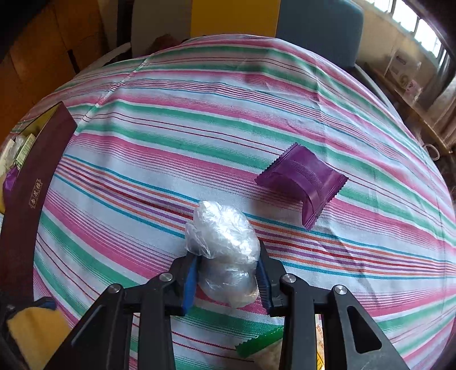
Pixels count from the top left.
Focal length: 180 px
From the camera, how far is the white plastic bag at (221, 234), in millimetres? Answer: 85 mm.
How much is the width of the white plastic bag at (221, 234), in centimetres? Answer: 3.4 cm.
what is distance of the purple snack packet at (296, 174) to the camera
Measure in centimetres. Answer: 12.4 cm.
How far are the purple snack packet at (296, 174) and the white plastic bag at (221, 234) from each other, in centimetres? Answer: 7.6 cm.
